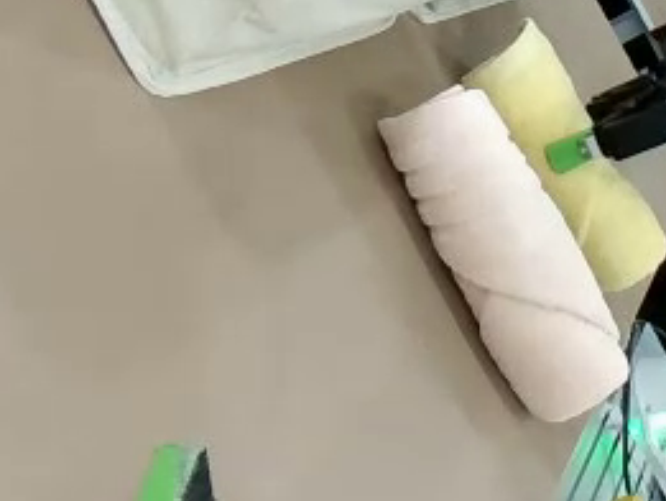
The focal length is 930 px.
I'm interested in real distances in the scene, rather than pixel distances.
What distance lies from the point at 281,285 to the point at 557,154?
1.032 ft

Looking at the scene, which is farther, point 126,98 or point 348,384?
point 348,384

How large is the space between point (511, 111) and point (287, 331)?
0.329 m

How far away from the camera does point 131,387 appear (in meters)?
0.352

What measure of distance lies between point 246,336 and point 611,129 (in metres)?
0.348

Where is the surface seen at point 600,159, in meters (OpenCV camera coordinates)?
(0.205, -0.069, 0.688)

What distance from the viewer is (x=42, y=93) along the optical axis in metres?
0.374

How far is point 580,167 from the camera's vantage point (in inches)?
26.79

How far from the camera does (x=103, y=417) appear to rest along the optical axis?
336 mm

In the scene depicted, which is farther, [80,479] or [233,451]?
[233,451]

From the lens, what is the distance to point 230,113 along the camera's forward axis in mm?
468

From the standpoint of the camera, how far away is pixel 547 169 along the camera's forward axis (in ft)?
2.262

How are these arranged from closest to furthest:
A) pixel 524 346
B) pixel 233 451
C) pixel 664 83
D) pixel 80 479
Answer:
pixel 80 479, pixel 233 451, pixel 524 346, pixel 664 83

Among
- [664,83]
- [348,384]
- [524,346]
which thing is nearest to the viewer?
[348,384]

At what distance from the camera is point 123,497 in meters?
0.328

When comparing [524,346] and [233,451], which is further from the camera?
[524,346]

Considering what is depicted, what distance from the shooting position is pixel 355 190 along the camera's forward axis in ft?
1.726

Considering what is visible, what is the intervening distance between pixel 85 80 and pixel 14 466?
0.176m

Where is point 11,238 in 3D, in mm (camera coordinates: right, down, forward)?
(-121, -3, 336)

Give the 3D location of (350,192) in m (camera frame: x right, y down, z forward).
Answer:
(0.010, -0.032, 0.521)

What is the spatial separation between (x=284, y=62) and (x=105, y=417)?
0.248 m

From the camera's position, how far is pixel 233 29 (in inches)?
16.08

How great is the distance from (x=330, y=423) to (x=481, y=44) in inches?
16.99
